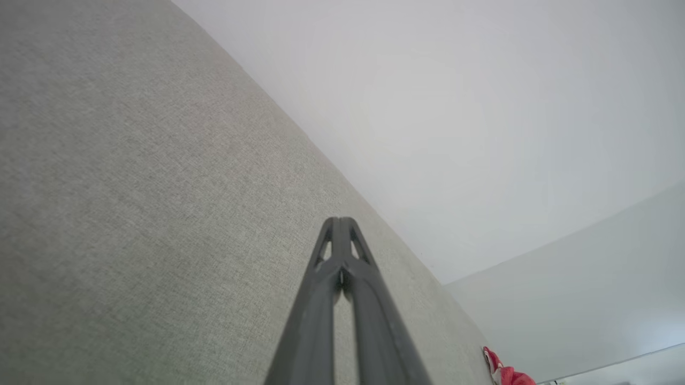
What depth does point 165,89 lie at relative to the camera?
8.92 inches

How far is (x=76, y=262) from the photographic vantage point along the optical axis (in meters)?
0.123

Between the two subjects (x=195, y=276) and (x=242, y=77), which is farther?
(x=242, y=77)

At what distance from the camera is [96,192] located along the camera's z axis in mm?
145

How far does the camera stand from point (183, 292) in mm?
154

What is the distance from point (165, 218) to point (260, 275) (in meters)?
0.077

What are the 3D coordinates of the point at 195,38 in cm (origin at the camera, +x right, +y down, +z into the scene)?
(-17.6, -17.8, 31.7)

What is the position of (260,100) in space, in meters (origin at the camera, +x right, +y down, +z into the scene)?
(-0.105, -0.110, 0.347)

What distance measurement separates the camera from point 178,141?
206 millimetres

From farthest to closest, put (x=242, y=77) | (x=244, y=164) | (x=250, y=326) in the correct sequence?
1. (x=242, y=77)
2. (x=244, y=164)
3. (x=250, y=326)

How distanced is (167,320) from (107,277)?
1.50 inches

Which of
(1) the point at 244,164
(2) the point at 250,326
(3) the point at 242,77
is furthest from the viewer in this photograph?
(3) the point at 242,77

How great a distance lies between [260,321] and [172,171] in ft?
0.406

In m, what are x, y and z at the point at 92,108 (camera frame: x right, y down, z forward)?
(-0.164, -0.049, 0.168)

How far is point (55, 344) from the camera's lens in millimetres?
108

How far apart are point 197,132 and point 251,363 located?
0.184 m

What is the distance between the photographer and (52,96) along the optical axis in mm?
152

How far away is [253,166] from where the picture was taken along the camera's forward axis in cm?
25.7

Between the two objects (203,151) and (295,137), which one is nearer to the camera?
(203,151)

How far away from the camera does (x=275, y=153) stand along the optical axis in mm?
299

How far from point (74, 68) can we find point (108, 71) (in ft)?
0.075

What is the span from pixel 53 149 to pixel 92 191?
3.1cm

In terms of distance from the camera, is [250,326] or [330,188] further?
[330,188]
